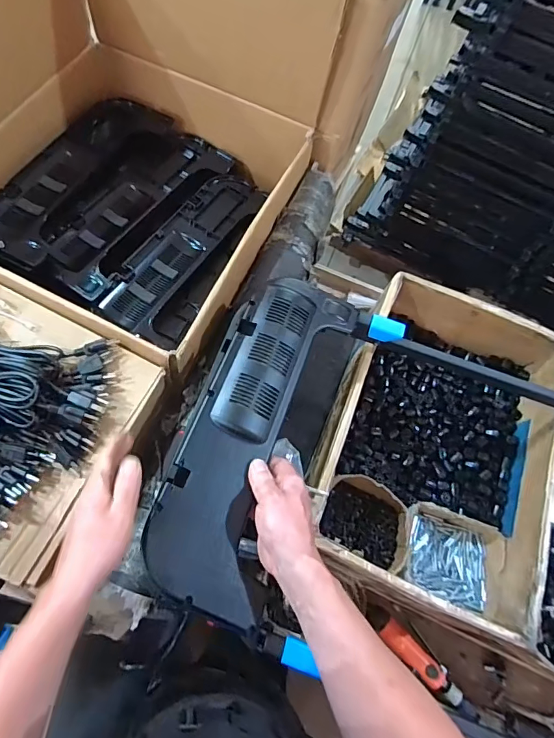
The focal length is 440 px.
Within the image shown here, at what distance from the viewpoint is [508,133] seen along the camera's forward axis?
4.585 feet

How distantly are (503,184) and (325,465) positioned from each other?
126.7cm

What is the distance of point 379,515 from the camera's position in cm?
83.1

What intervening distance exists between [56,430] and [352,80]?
2.530ft

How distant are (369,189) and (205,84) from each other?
115.5cm

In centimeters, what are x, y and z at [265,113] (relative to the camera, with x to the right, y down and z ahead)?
(-2.9, -58.8, 98.4)

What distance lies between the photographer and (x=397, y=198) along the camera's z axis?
1.489 meters

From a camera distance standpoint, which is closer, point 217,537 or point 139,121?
point 217,537

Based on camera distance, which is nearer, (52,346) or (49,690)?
(49,690)

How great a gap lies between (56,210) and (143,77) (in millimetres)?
401

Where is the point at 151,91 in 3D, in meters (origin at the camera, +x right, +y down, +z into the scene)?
(-0.291, -0.644, 0.956)

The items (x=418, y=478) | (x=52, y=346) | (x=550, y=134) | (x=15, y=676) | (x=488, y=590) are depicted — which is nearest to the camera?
(x=15, y=676)

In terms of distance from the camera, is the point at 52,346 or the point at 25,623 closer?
the point at 25,623

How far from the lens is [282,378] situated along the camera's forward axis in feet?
2.100

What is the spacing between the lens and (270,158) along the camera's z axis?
1030 millimetres

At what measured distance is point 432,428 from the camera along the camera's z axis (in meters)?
0.919

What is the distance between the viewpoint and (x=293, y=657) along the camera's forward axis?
0.537 m

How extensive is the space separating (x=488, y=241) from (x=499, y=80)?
2.442ft

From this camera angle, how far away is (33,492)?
0.582 meters

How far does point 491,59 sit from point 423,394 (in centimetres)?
91.2

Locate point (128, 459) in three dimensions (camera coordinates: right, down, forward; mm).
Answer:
(-170, 102, 490)

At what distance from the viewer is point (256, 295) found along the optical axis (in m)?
0.678

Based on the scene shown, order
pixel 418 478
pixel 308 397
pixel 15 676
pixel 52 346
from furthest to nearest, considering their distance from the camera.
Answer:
1. pixel 308 397
2. pixel 418 478
3. pixel 52 346
4. pixel 15 676
